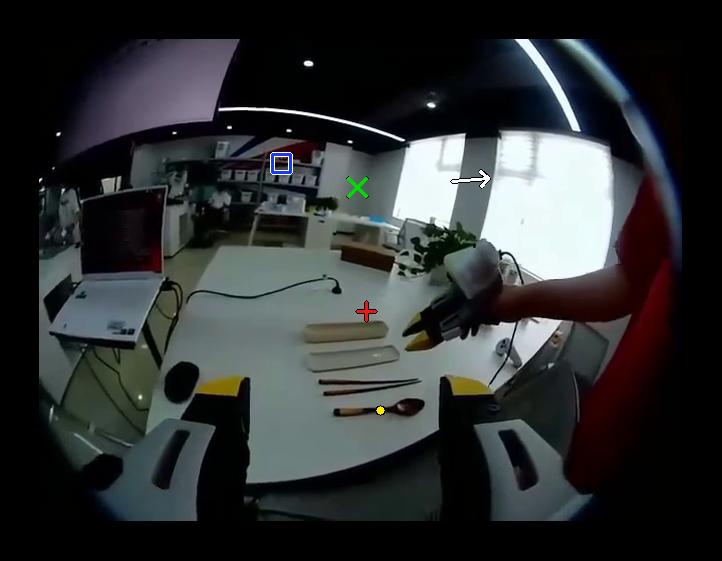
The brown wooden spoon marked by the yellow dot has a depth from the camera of 35.2 cm.
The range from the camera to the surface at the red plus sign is 71.3 cm.
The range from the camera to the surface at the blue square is 482.3 cm.
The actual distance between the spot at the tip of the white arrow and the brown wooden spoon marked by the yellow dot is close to 331.6 cm.
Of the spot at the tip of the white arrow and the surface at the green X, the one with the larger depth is the surface at the green X.
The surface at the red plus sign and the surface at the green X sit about 582.9 cm from each other.
